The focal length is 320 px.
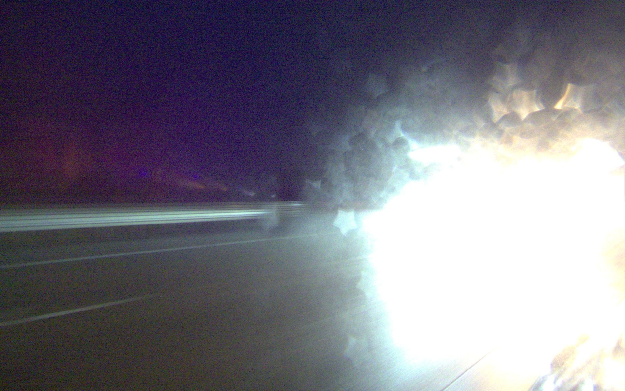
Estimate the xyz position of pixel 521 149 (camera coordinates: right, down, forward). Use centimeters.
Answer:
(1191, -227, 1808)

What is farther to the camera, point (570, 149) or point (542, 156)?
point (570, 149)

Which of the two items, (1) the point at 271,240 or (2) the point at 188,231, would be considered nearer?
(1) the point at 271,240

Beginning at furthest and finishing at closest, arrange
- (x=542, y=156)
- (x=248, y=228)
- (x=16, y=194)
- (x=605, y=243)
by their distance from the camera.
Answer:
1. (x=542, y=156)
2. (x=248, y=228)
3. (x=605, y=243)
4. (x=16, y=194)

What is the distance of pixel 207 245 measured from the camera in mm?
9242

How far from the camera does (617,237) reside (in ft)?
37.6

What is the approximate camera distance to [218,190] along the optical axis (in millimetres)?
40257

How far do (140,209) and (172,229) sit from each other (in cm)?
267

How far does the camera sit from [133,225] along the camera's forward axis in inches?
436

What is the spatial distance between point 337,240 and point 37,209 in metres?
8.97

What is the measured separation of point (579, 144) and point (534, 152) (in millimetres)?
49188

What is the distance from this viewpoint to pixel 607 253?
8.36 meters

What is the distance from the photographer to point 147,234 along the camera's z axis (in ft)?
37.2

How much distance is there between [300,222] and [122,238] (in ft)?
26.2

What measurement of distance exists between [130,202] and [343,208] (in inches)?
413

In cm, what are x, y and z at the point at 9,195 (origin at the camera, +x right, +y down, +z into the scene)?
(-838, 11, 907)

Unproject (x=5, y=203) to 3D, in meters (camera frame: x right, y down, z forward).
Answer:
(-8.44, 0.30, 9.01)

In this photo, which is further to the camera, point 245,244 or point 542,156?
point 542,156

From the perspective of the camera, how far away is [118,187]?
35.4ft

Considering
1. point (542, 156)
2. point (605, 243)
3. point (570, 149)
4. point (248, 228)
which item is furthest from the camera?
point (570, 149)

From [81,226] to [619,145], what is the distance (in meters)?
71.9

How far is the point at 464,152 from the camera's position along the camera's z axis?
44.9 feet

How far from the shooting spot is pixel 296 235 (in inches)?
456
